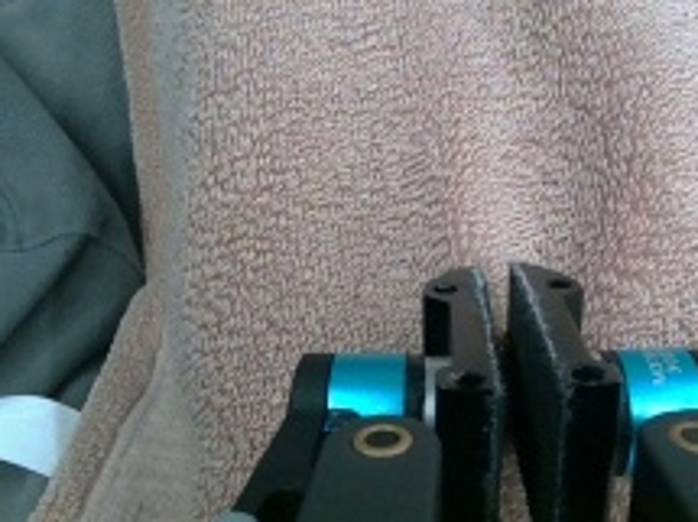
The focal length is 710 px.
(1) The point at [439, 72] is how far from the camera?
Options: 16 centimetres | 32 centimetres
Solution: 16 centimetres
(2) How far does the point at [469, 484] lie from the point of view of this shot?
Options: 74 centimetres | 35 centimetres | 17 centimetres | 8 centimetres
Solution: 8 centimetres
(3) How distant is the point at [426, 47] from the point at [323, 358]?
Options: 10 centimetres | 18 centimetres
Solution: 10 centimetres
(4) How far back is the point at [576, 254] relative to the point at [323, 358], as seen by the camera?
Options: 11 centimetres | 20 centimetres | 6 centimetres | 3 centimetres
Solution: 6 centimetres
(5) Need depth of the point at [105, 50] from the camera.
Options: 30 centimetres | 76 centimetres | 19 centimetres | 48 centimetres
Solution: 30 centimetres
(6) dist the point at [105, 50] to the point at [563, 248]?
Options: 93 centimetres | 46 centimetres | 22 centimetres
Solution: 22 centimetres
